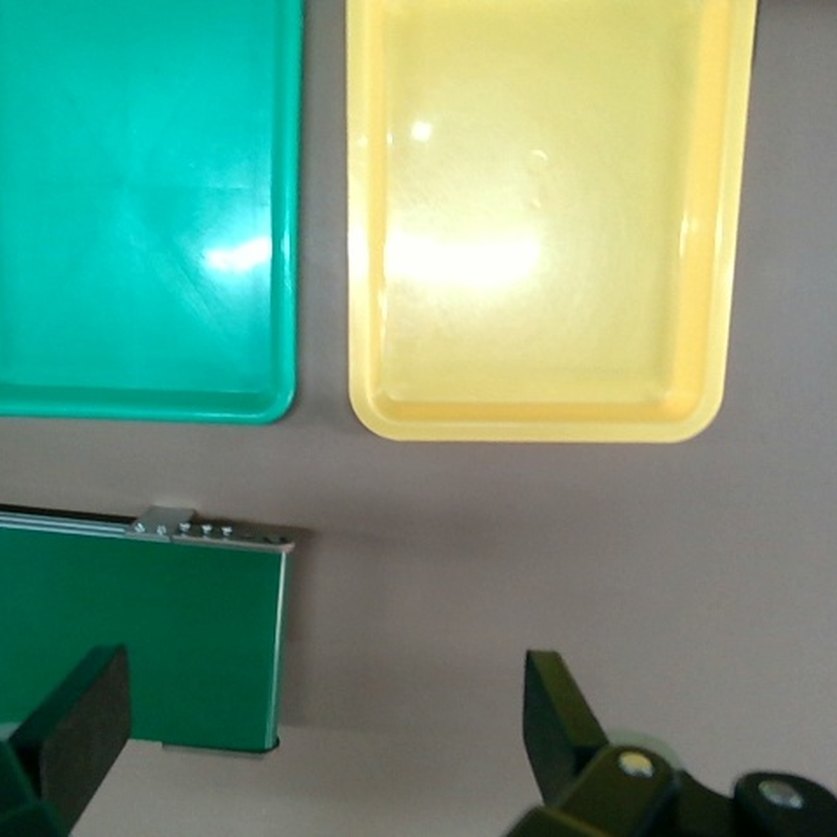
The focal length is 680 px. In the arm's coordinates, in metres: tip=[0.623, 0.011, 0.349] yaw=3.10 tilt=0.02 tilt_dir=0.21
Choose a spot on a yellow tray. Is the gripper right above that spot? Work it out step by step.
Yellow tray: at (550, 147)
Where the gripper would land: (369, 443)
Offset right in the image ≈ 0.131 m
Offset up in the image ≈ 0.212 m
Image right, in the arm's axes = (cos(yaw), sin(yaw)) = (cos(3.10), sin(3.10)) = (-0.999, 0.042)
Image up, in the arm's axes = (-sin(yaw), cos(yaw)) = (-0.042, -0.999)
Move = offset right * image right + offset up * image up = 0.131 * (-0.999, 0.042) + 0.212 * (-0.042, -0.999) = (-0.140, -0.206) m
Target = tip + move = (0.623, 0.011) + (-0.140, -0.206) = (0.483, -0.195) m
Distance to move = sqrt((-0.140)^2 + (-0.206)^2) = 0.249 m
Lined up (within 0.02 m)? 0.249 >= 0.02, so no
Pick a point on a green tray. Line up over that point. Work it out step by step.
Green tray: at (119, 135)
Where the gripper would land: (369, 443)
Offset right in the image ≈ -0.176 m
Offset up in the image ≈ 0.227 m
Image right, in the arm's axes = (cos(yaw), sin(yaw)) = (cos(3.10), sin(3.10)) = (-0.999, 0.042)
Image up, in the arm's axes = (-sin(yaw), cos(yaw)) = (-0.042, -0.999)
Move = offset right * image right + offset up * image up = -0.176 * (-0.999, 0.042) + 0.227 * (-0.042, -0.999) = (0.166, -0.234) m
Target = tip + move = (0.623, 0.011) + (0.166, -0.234) = (0.789, -0.223) m
Distance to move = sqrt(0.166^2 + (-0.234)^2) = 0.287 m
Lined up before the move (within 0.02 m)? 0.287 >= 0.02, so no
